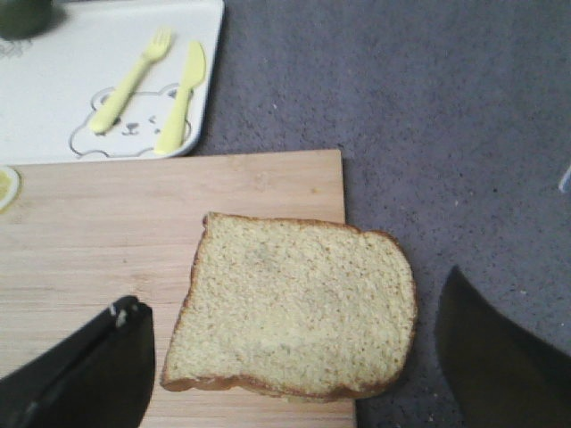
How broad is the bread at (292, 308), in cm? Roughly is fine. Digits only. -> 14
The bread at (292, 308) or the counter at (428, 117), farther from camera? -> counter
